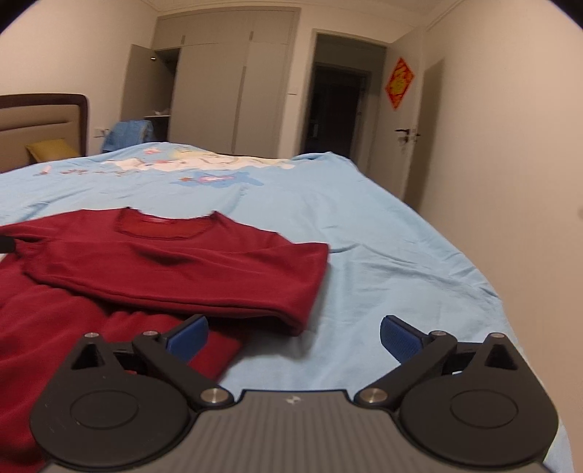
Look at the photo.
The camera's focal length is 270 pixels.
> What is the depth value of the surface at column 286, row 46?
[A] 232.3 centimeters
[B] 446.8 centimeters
A
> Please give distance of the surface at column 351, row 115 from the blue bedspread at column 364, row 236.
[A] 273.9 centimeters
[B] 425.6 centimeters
B
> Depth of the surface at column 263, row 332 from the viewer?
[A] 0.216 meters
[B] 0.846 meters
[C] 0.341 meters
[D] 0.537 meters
A
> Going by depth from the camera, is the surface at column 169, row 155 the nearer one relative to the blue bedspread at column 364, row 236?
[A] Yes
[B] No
B
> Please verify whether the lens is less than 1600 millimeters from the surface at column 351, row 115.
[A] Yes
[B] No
B
